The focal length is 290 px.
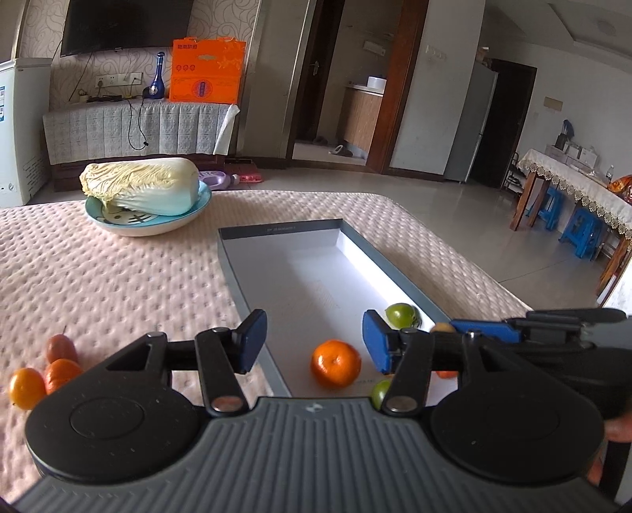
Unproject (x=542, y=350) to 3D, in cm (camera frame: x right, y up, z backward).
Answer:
(11.6, -5.3, -11.0)

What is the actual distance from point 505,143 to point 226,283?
14.380 feet

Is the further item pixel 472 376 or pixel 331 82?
pixel 331 82

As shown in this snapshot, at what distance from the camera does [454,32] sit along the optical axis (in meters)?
2.019

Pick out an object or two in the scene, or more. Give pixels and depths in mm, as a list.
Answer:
- pink dimpled counter (118, 276): 278 mm

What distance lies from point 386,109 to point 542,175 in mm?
1546

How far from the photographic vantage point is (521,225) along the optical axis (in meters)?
2.482

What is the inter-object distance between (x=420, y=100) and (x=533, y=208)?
1.595 m

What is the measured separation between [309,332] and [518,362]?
220mm

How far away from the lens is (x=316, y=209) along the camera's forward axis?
525mm

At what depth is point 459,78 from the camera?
7.691 feet

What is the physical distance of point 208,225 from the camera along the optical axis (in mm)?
408

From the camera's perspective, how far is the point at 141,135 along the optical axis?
1351 mm

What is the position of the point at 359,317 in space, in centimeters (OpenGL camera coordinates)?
(4.6, -7.3, -30.2)

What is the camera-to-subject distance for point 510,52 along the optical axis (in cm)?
296.3

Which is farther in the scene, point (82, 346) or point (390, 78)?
point (390, 78)

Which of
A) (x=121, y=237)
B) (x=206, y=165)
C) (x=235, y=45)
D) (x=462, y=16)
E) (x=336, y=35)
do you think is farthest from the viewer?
(x=336, y=35)

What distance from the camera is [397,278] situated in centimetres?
31.9
